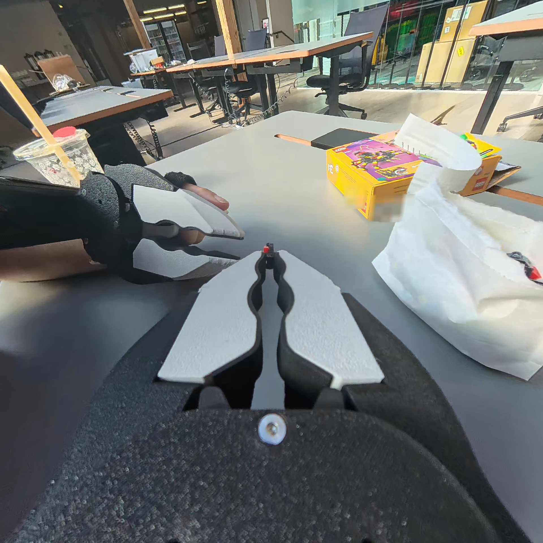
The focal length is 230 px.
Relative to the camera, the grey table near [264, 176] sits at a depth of 43.1 centimeters.
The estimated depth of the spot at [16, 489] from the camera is 15.5 centimeters.
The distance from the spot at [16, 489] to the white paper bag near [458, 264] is 33.4 centimeters.
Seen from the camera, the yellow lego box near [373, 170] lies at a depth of 27.7 centimeters.
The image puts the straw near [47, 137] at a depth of 32.9 centimeters.
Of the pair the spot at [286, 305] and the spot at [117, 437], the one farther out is the spot at [286, 305].
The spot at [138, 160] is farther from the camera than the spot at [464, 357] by 142.3 centimeters.
